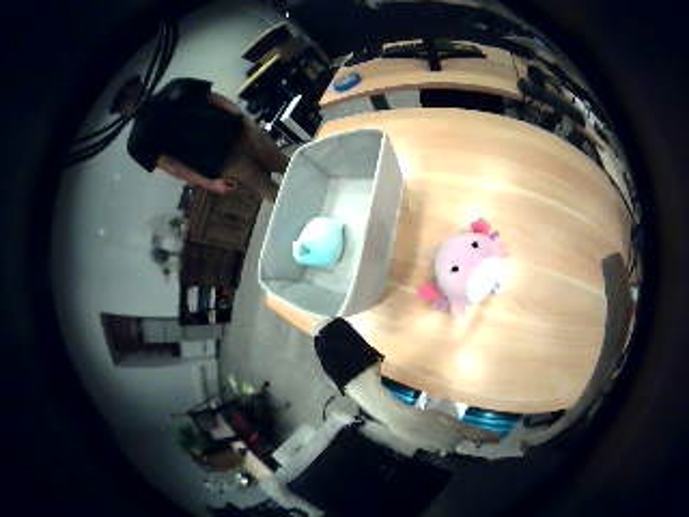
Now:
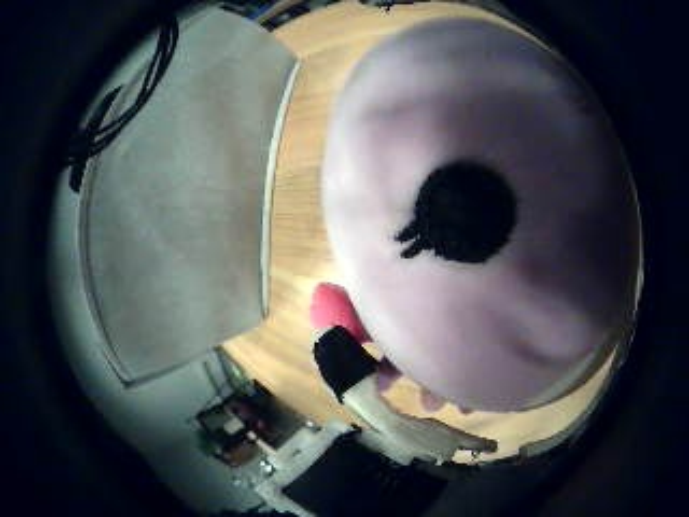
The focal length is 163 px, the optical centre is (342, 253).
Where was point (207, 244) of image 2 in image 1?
[380, 266]
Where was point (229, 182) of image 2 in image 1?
[387, 244]
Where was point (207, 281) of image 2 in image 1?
[377, 279]
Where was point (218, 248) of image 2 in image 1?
[381, 268]
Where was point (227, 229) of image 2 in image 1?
[384, 261]
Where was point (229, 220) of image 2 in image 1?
[385, 258]
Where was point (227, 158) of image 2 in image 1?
[388, 235]
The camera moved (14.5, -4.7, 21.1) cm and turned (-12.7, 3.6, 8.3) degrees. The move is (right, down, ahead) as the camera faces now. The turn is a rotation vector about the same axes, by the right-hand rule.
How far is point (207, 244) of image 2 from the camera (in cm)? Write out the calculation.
Match in image 1: (380, 266)
Lens distortion: too large to triangulate
Estimated depth ≈ 9.3 cm
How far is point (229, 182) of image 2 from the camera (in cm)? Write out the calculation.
Match in image 1: (387, 244)
Lens distortion: too large to triangulate
Estimated depth ≈ 9.9 cm
